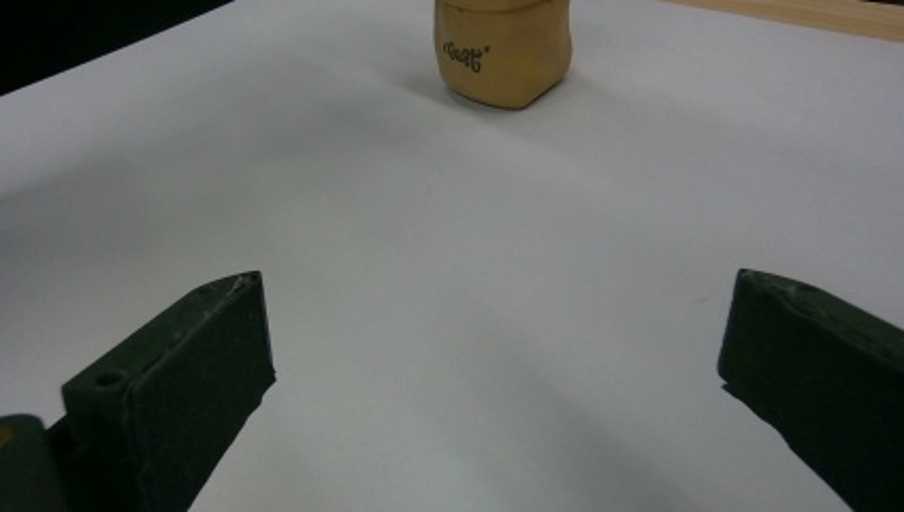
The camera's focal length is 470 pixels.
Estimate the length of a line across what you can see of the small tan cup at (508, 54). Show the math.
Actual size: about 7.9 cm
Edges: (438, 54), (570, 54)
Size in pixels = 570 - 438 = 132 px
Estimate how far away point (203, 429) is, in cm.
6.8
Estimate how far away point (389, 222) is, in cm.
23.2
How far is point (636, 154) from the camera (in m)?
0.234
